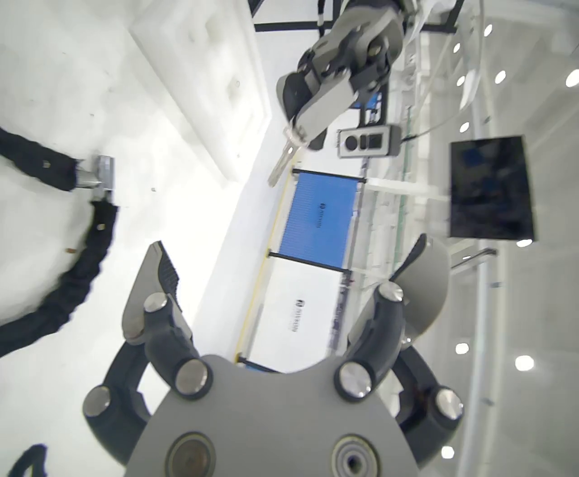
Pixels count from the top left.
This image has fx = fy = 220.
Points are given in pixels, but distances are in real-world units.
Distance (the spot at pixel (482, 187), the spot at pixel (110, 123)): 368.2 cm
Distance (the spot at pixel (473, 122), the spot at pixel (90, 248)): 552.2 cm
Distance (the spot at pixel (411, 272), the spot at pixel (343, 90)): 13.7 cm
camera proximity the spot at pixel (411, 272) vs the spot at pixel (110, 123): The spot at pixel (411, 272)
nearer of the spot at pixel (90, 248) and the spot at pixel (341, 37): The spot at pixel (341, 37)
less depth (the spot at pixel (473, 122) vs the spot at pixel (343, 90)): The spot at pixel (343, 90)
